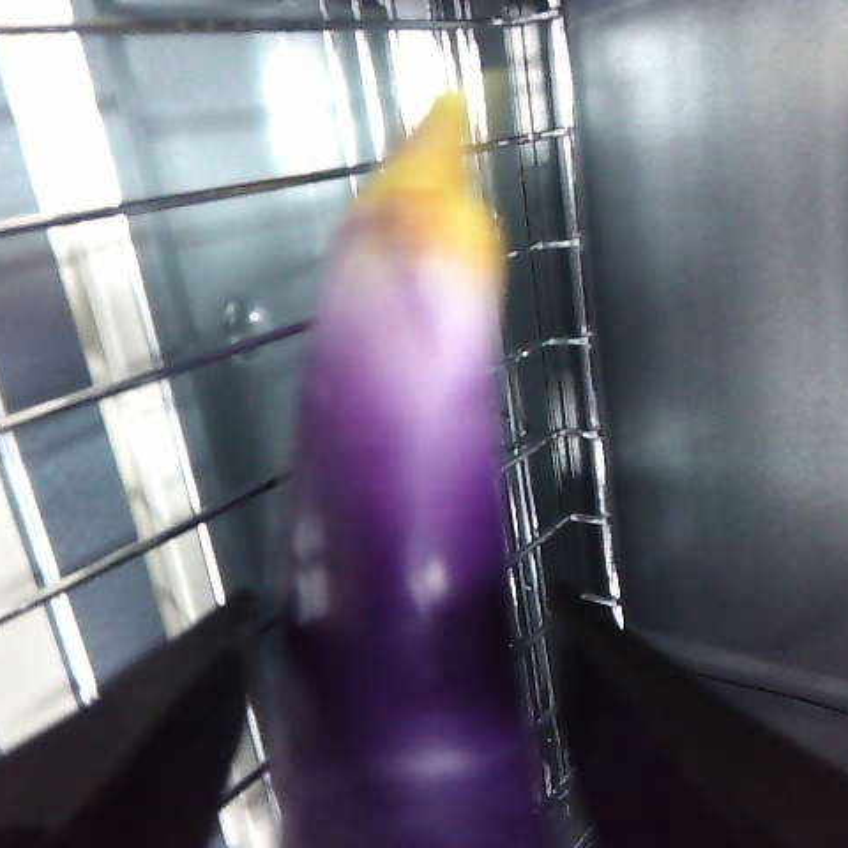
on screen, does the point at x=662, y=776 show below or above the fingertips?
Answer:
below
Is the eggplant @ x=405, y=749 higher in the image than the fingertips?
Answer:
no
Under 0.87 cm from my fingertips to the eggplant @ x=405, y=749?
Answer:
no
